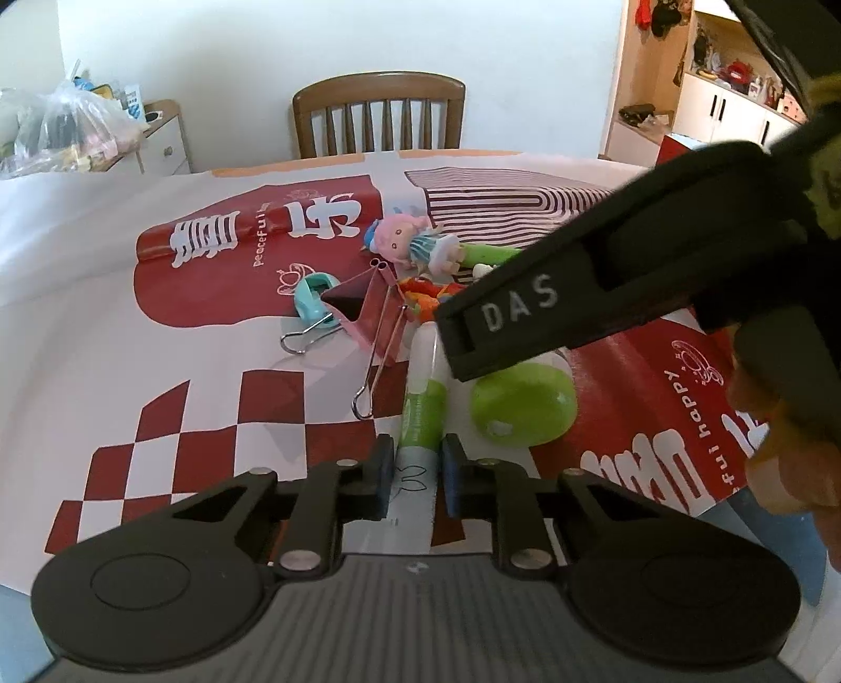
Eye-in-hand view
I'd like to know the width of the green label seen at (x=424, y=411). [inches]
The green label seen at (x=424, y=411) is approximately 0.7 inches in width.
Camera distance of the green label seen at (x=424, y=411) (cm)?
Relative to the camera, the green label seen at (x=424, y=411) sits at a depth of 15.4 centimeters.
